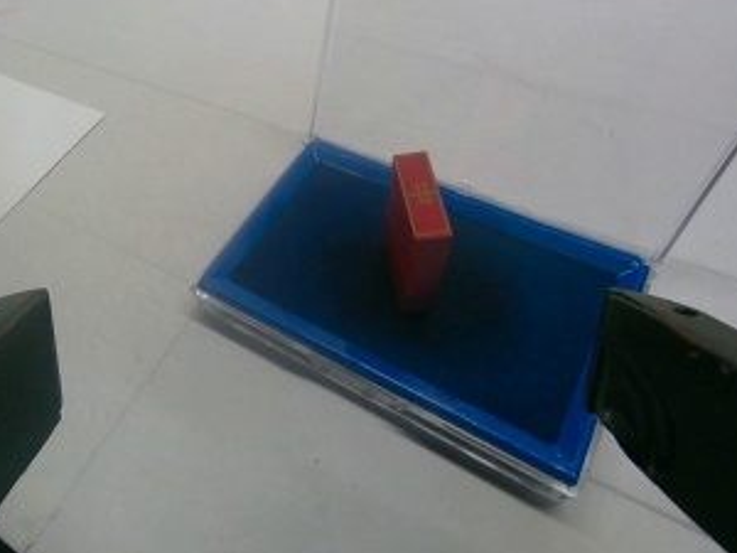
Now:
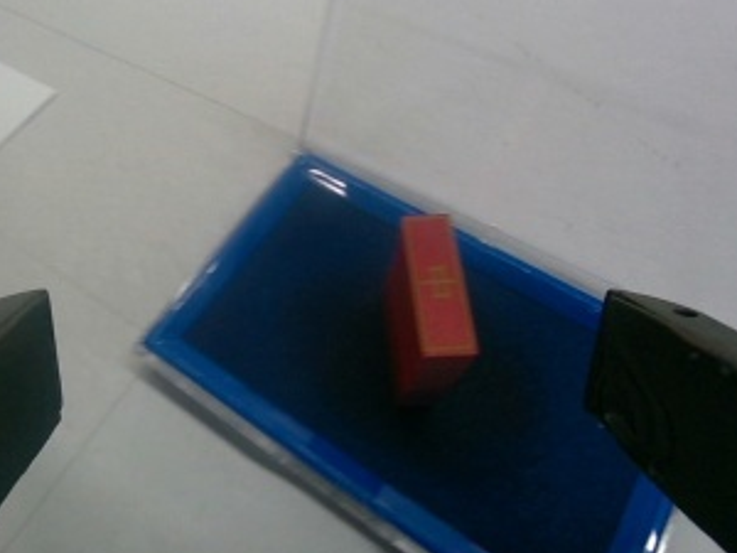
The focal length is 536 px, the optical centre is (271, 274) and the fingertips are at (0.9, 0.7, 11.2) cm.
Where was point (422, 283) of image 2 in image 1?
[409, 196]
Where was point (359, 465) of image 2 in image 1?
[380, 358]
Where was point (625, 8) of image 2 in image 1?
[561, 23]
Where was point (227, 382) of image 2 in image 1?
[268, 307]
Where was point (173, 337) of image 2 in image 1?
[222, 278]
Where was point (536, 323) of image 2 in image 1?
[505, 248]
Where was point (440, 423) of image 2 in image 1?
[437, 324]
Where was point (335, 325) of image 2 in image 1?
[349, 261]
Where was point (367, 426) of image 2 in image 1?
[382, 330]
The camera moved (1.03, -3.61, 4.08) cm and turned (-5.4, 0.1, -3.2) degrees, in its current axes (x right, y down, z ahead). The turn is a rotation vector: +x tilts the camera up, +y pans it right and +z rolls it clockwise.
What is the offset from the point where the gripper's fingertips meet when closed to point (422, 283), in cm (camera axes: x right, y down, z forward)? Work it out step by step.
In image 1: (409, 196)
Lens distortion: small
Without the rotation = (409, 196) rotated by (5.4, -0.1, 3.2) degrees = (416, 152)
Disparity in y = 152 - 283 = -131 px
Pixels from centre = 152 - 274 = -122 px
Depth = (focal length * move down - pixels from centre * move ahead) / disparity = (536 * (-3.61) - (-122) * 4.08) / (-131) = (-1934.96 - (-497.76)) / (-131) = -1437.2 / (-131) = 11.0 cm
Right of the camera = (x - centre x) * depth / focal length = (422 - 271) * 11.0 / 536 = 3.1 cm
Down from the camera = (y - centre y) * depth / focal length = (283 - 274) * 11.0 / 536 = 0.2 cm
Offset = (right, down, depth) - fingertips = (3.1, 0.2, 11.0) - (0.9, 0.7, 11.2) = (2.2, -0.5, -0.2) cm
Is that point where the fingertips would close? maybe
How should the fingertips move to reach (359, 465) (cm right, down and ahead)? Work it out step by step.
In image 1: (380, 358)
Lens distortion: small
Without the rotation = (380, 358) rotated by (5.4, -0.1, 3.2) degrees = (374, 313)
Disparity in y = 313 - 465 = -152 px
Pixels from centre = 313 - 274 = 39 px
Depth = (focal length * move down - pixels from centre * move ahead) / disparity = (536 * (-3.61) - 39 * 4.08) / (-152) = (-1934.96 - 159.12) / (-152) = -2094.08 / (-152) = 13.8 cm
Right of the camera = (x - centre x) * depth / focal length = (359 - 271) * 13.8 / 536 = 2.3 cm
Down from the camera = (y - centre y) * depth / focal length = (465 - 274) * 13.8 / 536 = 4.9 cm
Offset = (right, down, depth) - fingertips = (2.3, 4.9, 13.8) - (0.9, 0.7, 11.2) = (1.4, 4.2, 2.6) cm
Is that point where the fingertips would close? no
